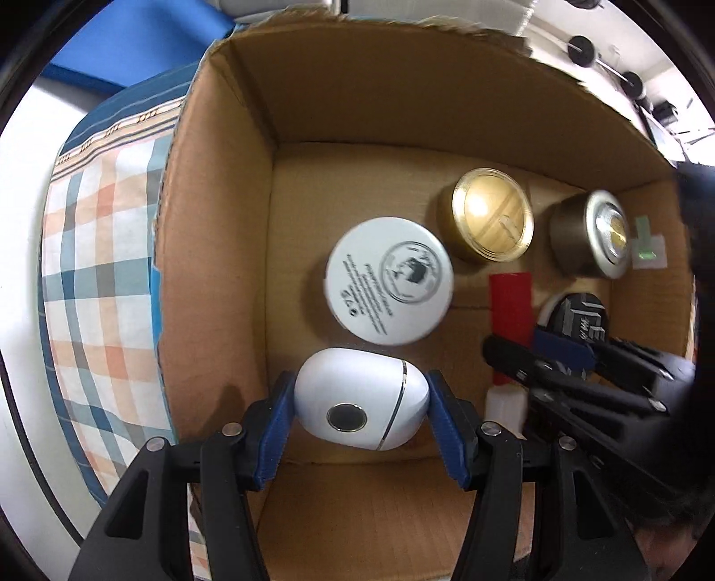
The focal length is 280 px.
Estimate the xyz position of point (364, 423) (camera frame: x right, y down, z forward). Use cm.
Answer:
(0.2, 4.6, 9.8)

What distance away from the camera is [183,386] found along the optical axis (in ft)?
0.247

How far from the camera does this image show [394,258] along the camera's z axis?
0.132m

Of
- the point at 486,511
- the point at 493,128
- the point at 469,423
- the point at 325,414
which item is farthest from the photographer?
the point at 493,128

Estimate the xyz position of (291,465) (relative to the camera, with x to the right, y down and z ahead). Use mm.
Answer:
(-49, 118, 171)

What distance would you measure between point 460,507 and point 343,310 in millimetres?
140

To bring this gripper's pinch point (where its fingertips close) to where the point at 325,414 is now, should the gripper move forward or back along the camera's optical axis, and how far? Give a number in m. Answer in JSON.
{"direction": "back", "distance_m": 0.033}

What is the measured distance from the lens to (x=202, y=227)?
85 mm

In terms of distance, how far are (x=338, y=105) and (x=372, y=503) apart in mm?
233

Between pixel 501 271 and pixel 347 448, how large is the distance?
0.168 m

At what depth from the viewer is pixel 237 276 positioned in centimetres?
12.2

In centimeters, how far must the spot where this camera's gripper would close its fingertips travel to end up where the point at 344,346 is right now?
4.4

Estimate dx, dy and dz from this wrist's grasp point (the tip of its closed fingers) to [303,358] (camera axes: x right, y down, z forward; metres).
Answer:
(-0.035, 0.000, 0.041)

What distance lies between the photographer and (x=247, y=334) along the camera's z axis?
136 millimetres

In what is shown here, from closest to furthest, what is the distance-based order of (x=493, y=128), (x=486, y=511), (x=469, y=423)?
(x=486, y=511), (x=469, y=423), (x=493, y=128)

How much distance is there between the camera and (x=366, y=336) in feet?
0.440

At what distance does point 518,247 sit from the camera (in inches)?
5.94

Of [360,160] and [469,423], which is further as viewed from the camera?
[360,160]

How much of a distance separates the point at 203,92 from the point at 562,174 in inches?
9.79

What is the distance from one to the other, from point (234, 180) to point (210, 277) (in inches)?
1.87

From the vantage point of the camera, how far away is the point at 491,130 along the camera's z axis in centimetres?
13.3

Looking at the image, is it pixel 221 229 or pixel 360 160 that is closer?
pixel 221 229

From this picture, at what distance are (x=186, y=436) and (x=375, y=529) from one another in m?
0.113

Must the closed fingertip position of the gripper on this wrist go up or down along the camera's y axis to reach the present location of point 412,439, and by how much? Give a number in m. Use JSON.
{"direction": "down", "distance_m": 0.064}

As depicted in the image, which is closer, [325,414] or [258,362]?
[325,414]

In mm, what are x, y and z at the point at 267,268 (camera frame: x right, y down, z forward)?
(-58, -22, 165)

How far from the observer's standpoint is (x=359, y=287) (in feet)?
0.432
